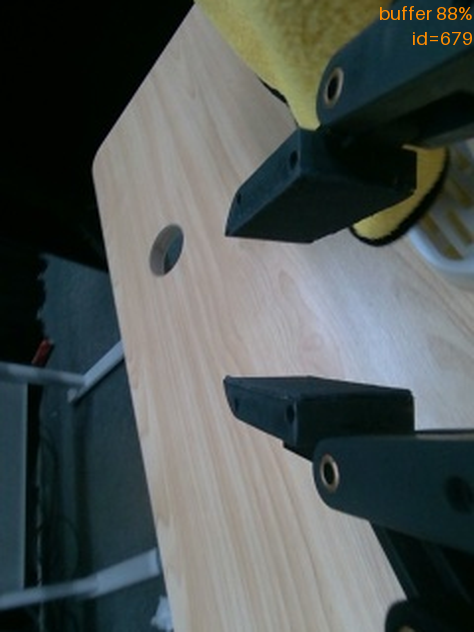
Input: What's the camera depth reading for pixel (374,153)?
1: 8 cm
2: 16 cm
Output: 1
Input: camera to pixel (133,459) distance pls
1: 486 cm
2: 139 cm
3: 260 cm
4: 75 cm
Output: 2
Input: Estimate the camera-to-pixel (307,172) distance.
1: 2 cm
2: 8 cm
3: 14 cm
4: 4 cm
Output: 2
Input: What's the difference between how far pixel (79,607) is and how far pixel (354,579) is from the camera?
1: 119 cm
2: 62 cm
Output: 1
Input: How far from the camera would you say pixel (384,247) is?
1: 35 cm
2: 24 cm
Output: 2
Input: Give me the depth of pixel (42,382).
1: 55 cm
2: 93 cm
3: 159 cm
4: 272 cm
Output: 3
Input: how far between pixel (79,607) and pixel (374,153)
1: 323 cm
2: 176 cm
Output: 2
